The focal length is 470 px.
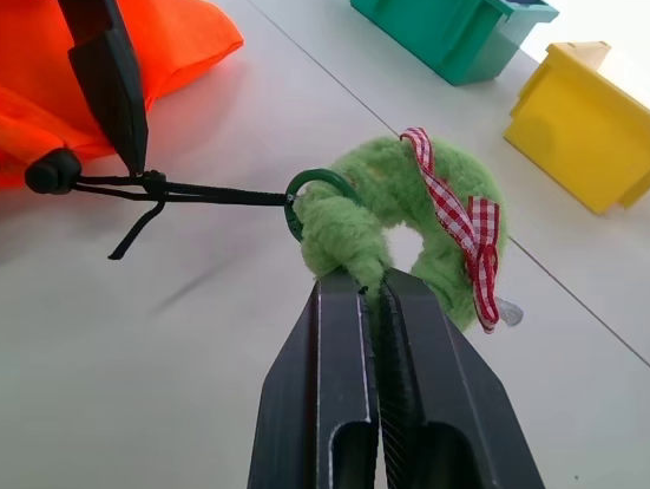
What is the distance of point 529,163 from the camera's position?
1.279ft

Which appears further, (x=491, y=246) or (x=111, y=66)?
(x=111, y=66)

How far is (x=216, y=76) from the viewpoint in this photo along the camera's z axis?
0.287 metres

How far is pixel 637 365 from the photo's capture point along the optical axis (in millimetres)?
247

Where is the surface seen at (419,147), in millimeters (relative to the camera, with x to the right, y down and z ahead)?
(25, -26, 124)

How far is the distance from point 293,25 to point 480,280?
355mm

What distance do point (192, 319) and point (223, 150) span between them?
106 mm

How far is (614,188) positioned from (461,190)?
308mm

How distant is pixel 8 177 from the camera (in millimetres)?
163

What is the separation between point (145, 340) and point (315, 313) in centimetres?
9.8

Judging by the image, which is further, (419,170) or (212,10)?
(212,10)

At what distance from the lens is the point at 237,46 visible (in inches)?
11.34

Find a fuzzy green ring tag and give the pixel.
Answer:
(399, 227)

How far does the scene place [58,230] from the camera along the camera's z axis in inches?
6.57

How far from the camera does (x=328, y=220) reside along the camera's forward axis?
10.4 cm

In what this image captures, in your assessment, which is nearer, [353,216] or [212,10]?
[353,216]

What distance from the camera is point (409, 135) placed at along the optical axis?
0.415 ft

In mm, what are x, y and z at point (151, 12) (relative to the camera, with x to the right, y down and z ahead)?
(-86, -115, 231)
